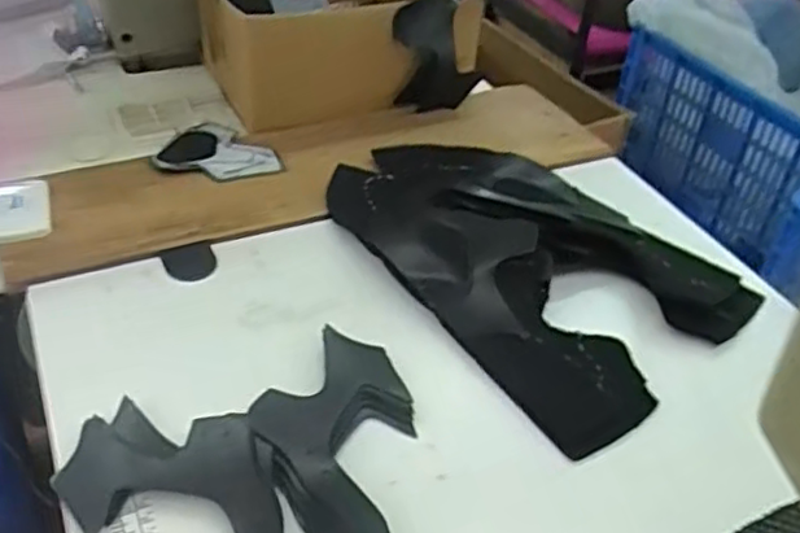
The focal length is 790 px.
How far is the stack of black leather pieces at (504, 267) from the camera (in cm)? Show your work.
Endpoints: (379, 148), (647, 419)
Actual span: about 30.5 cm
Apparent span = sqrt((647 - 379)^2 + (419 - 148)^2) = 381 px
Distance from the camera = focal length * actual span / apparent span = 790 * 30.5 / 381 = 63.2 cm
